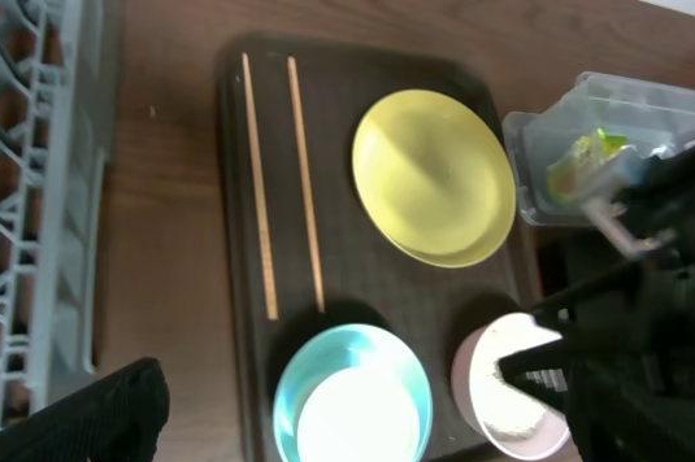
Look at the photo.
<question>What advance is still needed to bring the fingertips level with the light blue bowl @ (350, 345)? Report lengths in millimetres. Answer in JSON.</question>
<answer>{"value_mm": 174}</answer>
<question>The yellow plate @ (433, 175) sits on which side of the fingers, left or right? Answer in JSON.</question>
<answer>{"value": "right"}</answer>
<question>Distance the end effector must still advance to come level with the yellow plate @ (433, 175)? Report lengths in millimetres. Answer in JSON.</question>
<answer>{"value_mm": 348}</answer>
